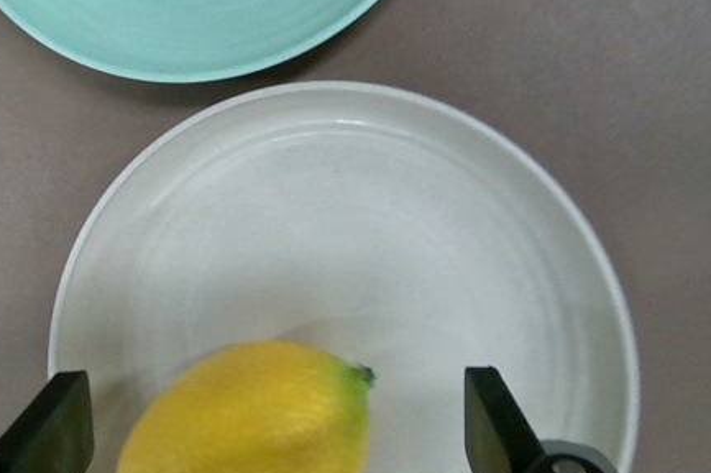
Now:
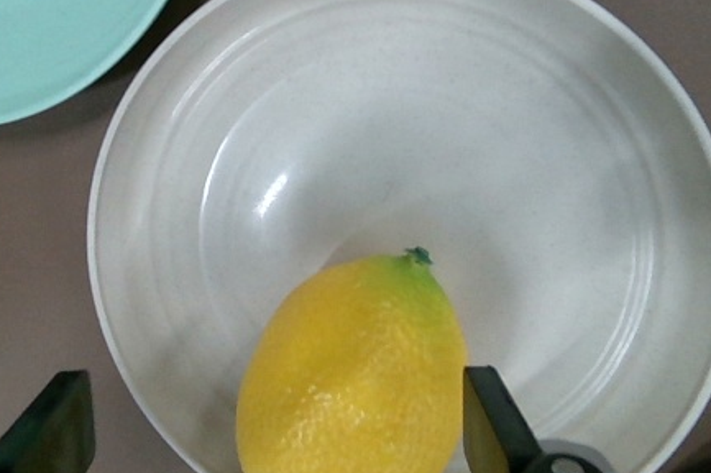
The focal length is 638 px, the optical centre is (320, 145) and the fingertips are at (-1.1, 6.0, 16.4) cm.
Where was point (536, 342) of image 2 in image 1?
out of view
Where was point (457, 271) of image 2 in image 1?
[383, 400]
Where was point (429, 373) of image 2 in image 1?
out of view
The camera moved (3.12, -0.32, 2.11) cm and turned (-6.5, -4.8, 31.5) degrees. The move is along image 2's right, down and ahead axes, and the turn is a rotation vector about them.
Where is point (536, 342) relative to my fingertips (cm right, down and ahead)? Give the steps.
Same point in image 1: out of view, so can't triangulate
Estimated depth ≈ 20.1 cm
Right of the camera = (x - centre x) * depth / focal length = (536 - 320) * 20.1 / 638 = 6.8 cm
Down from the camera = (y - centre y) * depth / focal length = (342 - 145) * 20.1 / 638 = 6.2 cm
From the fingertips = (right, down, depth) - fingertips = (6.8, 6.2, 20.1) - (-1.1, 6.0, 16.4) = (7.9, 0.2, 3.7) cm
Between the fingers? no
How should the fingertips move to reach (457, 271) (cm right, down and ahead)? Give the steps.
Same point in image 1: (383, 400)
Lens distortion: small
With the camera's turn undone = (383, 400) rotated by (6.5, 4.8, -31.5) degrees = (536, 244)
Shift in x = 536 - 457 = 79 px
Pixels from centre = 536 - 320 = 216 px
Depth = (focal length * move right - pixels from centre * move ahead) / shift = (638 * 3.12 - 216 * 2.11) / 79 = (1990.56 - 455.76) / 79 = 1534.8 / 79 = 19.4 cm
Right of the camera = (x - centre x) * depth / focal length = (457 - 320) * 19.4 / 638 = 4.2 cm
Down from the camera = (y - centre y) * depth / focal length = (271 - 145) * 19.4 / 638 = 3.8 cm
From the fingertips = (right, down, depth) - fingertips = (4.2, 3.8, 19.4) - (-1.1, 6.0, 16.4) = (5.3, -2.2, 3.0) cm
Between the fingers? no
